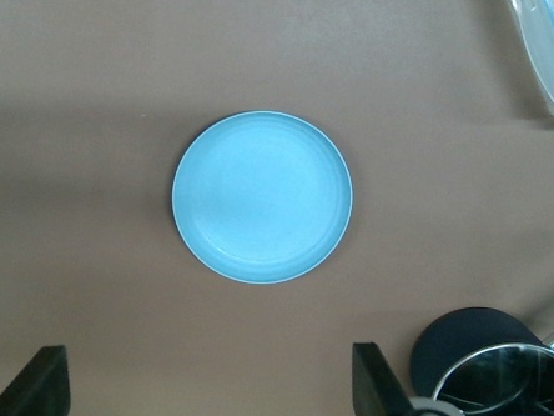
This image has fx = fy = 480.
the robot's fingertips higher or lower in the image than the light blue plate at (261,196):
Lower
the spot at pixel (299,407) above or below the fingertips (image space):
Below
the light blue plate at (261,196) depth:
55 cm
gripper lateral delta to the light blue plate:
Right by 3 cm
